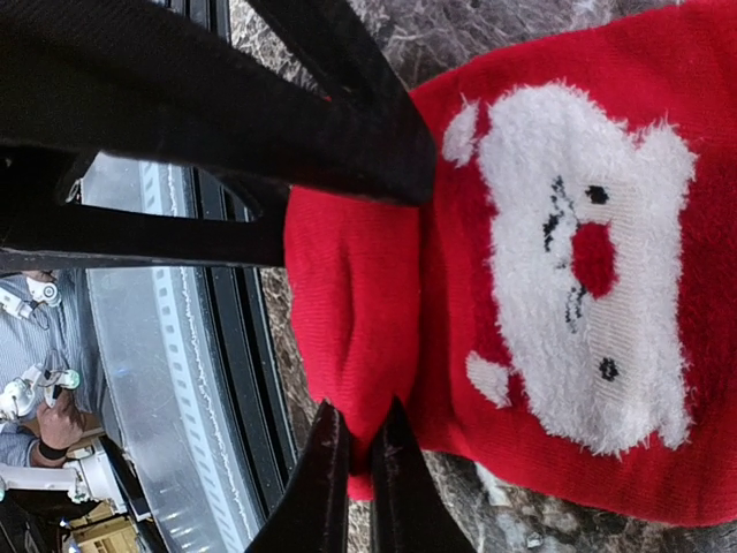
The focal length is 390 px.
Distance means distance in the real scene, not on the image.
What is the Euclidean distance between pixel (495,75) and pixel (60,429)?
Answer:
0.989 m
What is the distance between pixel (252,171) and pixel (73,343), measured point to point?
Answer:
0.887 m
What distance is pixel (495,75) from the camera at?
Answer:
0.061 m
